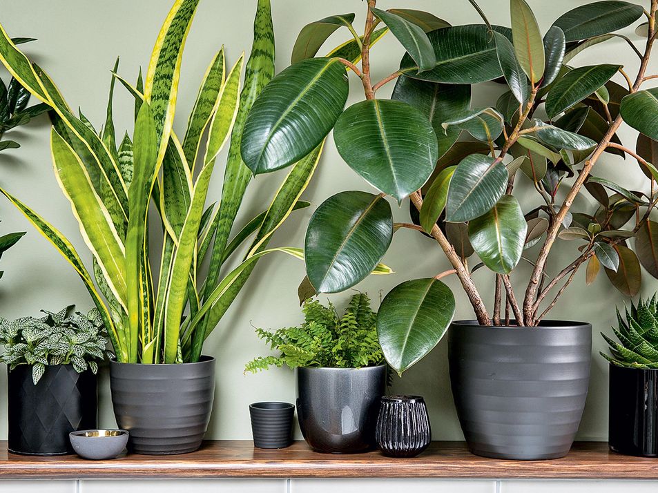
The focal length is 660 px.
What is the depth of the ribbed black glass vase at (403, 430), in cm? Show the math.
Edges: (403, 395), (403, 457)
Real size ≈ 11.3 cm
Apparent size = 457 - 395 = 62 px
Depth = focal length × real size / apparent size = 660 × 11.3 / 62 = 120.3 cm
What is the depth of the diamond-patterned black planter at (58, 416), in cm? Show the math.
Edges: (52, 365), (52, 456)
Real size ≈ 16.9 cm
Apparent size = 456 - 365 = 91 px
Depth = focal length × real size / apparent size = 660 × 16.9 / 91 = 122.6 cm
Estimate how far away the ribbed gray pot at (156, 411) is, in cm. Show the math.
Edges: (111, 401), (213, 401)
Real size ≈ 18.9 cm
Apparent size = 213 - 111 = 102 px
Depth = focal length × real size / apparent size = 660 × 18.9 / 102 = 122.3 cm
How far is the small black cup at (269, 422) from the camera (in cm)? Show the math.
Edges: (272, 401), (272, 449)
Real size ≈ 9.6 cm
Apparent size = 449 - 401 = 48 px
Depth = focal length × real size / apparent size = 660 × 9.6 / 48 = 132.0 cm
